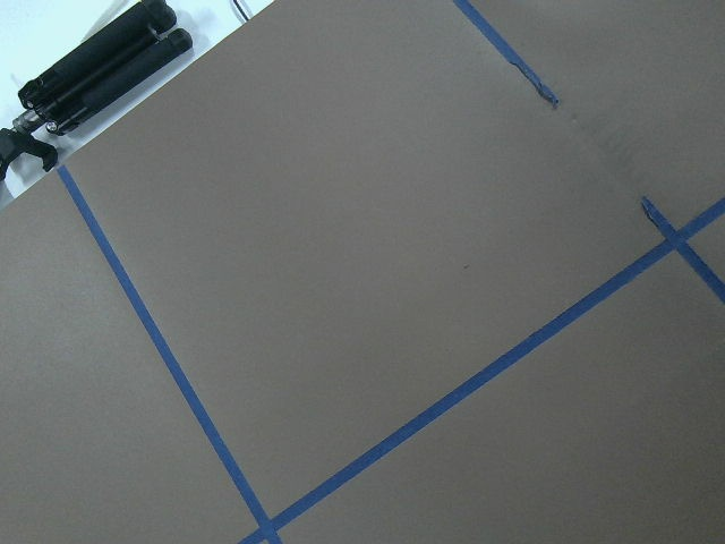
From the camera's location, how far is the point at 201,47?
61.9 cm

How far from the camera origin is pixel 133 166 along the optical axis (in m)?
0.510

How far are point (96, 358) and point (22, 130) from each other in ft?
1.031

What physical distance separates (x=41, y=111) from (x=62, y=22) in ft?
0.464

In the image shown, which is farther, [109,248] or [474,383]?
[109,248]

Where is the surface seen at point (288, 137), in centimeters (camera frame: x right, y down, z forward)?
(-6.9, -12.6, 48.6)

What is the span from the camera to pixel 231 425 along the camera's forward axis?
453 mm

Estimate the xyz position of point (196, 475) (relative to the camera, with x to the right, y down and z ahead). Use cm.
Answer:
(-14.2, 17.2, 45.0)

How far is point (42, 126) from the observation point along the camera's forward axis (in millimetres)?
633

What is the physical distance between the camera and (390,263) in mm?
451

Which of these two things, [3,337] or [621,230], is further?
[3,337]

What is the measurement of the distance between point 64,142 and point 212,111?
9.95 inches

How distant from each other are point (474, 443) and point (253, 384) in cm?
19.1

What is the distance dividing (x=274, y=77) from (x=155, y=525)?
415 mm

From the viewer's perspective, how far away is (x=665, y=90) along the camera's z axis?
43.4 centimetres

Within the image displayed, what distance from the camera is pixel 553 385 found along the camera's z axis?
413 millimetres

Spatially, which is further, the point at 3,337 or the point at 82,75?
the point at 82,75

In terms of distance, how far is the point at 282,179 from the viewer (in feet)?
1.576

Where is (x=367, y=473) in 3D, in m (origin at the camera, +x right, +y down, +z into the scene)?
(0.004, 0.162, 0.427)

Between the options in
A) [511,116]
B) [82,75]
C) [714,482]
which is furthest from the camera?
[82,75]

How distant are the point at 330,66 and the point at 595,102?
0.236 metres

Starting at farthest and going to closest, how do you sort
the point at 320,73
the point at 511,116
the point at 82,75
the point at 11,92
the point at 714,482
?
1. the point at 11,92
2. the point at 82,75
3. the point at 320,73
4. the point at 511,116
5. the point at 714,482

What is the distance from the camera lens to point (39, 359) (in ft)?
1.619
